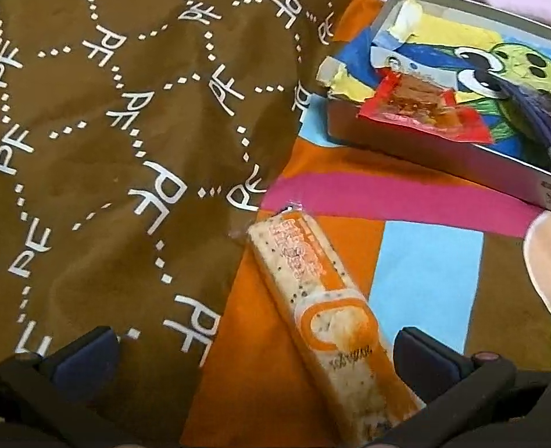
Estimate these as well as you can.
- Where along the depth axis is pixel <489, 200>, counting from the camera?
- Approx. 259 mm
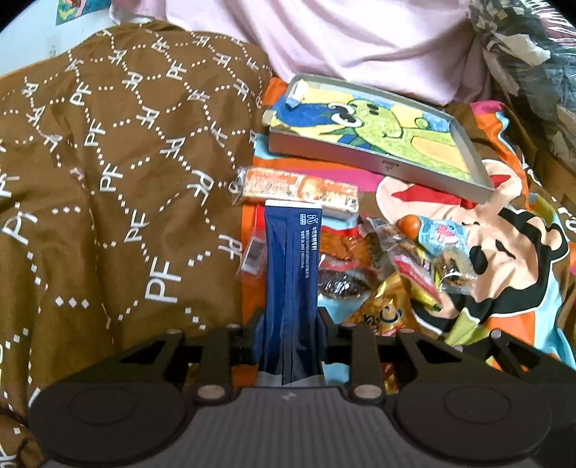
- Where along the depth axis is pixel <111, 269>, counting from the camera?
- Approx. 184 mm
